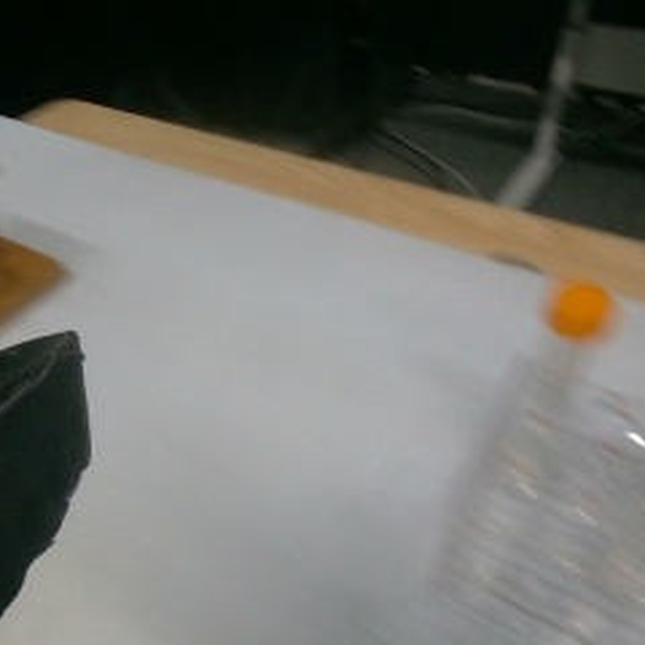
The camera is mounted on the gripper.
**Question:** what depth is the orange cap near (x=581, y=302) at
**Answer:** 19.2 cm

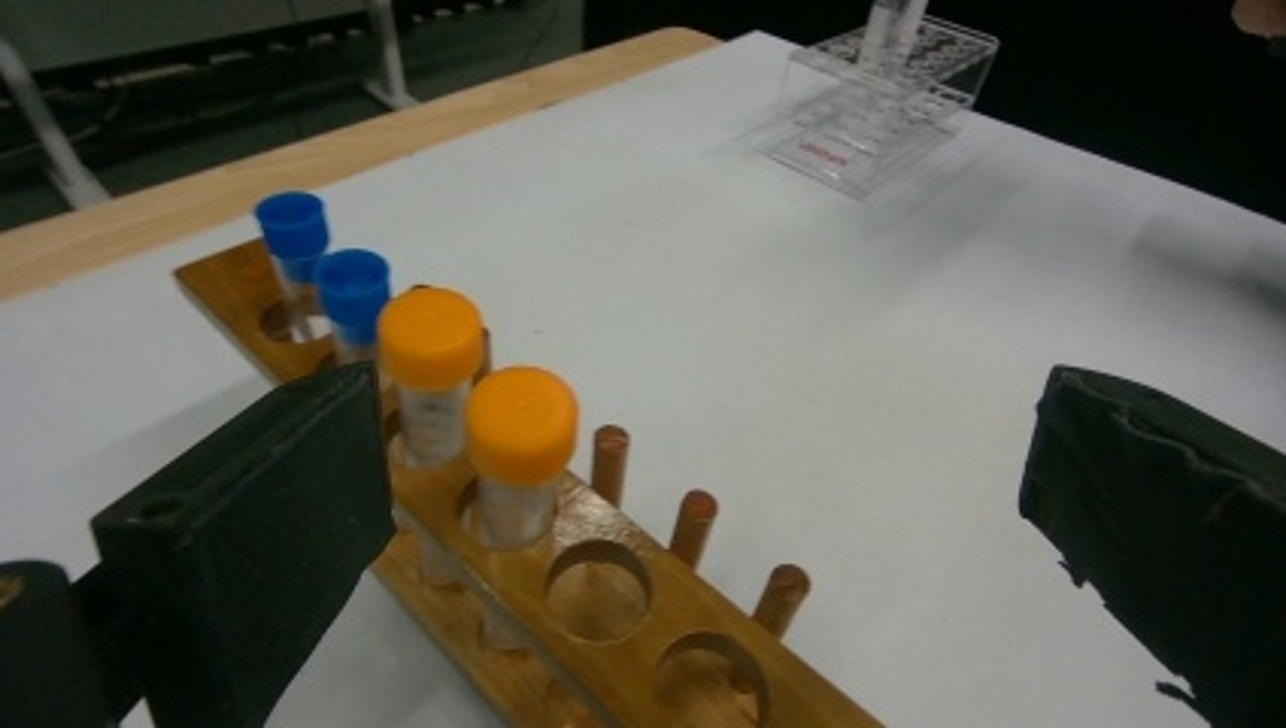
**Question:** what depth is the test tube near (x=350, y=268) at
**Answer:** 15.3 cm

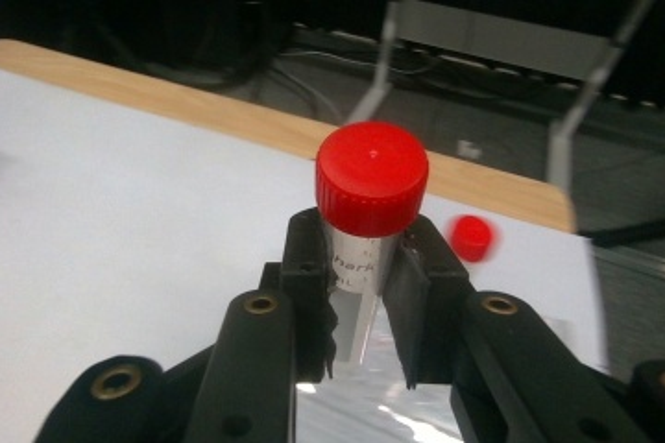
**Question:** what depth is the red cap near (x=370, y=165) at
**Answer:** 6.0 cm

